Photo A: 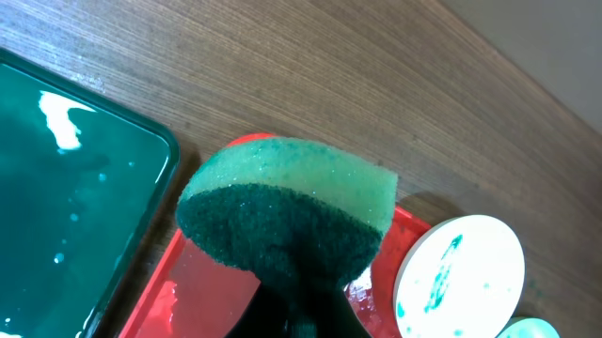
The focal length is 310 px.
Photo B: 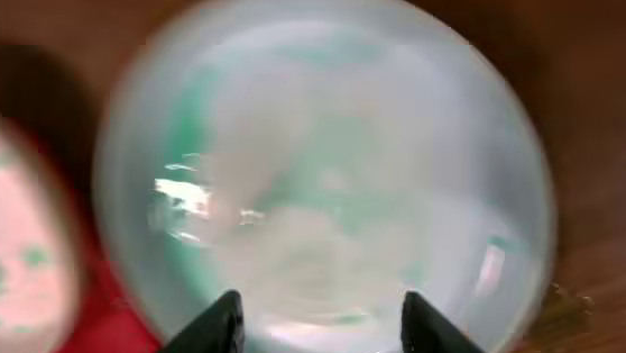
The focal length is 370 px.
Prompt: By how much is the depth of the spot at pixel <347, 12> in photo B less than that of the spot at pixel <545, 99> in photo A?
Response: 0.307 meters

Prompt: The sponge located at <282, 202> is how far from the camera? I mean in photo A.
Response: 0.070 meters

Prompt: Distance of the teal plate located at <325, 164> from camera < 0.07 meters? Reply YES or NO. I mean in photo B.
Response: NO

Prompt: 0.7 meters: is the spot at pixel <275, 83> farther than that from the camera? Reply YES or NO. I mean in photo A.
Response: NO

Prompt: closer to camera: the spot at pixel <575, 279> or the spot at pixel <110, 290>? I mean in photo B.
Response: the spot at pixel <575, 279>

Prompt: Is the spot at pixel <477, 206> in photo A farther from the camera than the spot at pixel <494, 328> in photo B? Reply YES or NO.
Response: YES

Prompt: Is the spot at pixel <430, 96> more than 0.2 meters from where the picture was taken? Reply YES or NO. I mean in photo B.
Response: NO

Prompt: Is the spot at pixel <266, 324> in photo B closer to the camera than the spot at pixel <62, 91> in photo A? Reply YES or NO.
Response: YES

